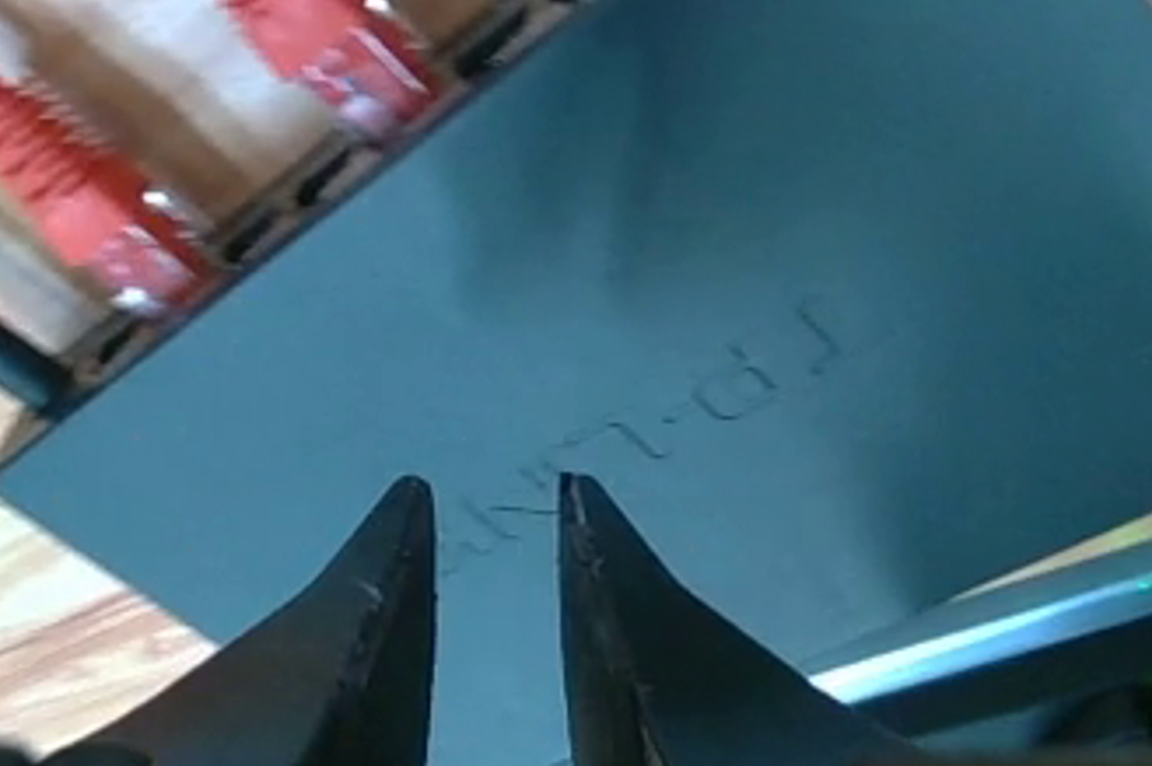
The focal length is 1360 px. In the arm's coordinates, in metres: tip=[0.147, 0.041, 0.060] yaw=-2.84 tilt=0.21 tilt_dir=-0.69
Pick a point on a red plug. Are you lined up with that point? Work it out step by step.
Red plug: pixel (316, 15)
Where the gripper would land: (518, 373)
Offset right in the image ≈ -0.022 m
Offset up in the image ≈ 0.043 m
Image right, in the arm's axes = (cos(yaw), sin(yaw)) = (cos(-2.84), sin(-2.84)) = (-0.955, -0.297)
Image up, in the arm's axes = (-sin(yaw), cos(yaw)) = (0.297, -0.955)
Move = offset right × image right + offset up × image up = -0.022 × (-0.955, -0.297) + 0.043 × (0.297, -0.955) = (0.034, -0.035) m
New position = tip + move = (0.147, 0.041) + (0.034, -0.035) = (0.181, 0.006) m
Distance to move = √(0.034² + (-0.035)²) = 0.049 m
Lined up (within 0.02 m)? 0.049 ≥ 0.02, so no
